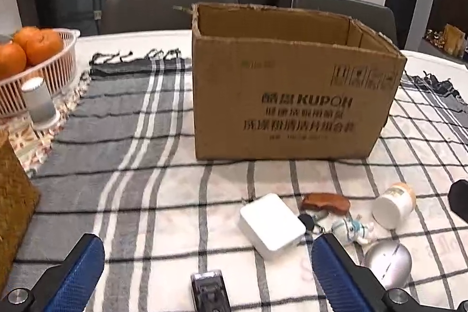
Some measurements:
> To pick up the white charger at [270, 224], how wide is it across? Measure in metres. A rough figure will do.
0.05 m
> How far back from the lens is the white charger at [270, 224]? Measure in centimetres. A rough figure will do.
26 cm
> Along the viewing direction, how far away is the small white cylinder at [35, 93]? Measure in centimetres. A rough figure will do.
36 cm
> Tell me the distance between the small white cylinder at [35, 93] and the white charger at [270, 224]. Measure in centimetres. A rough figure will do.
36 cm
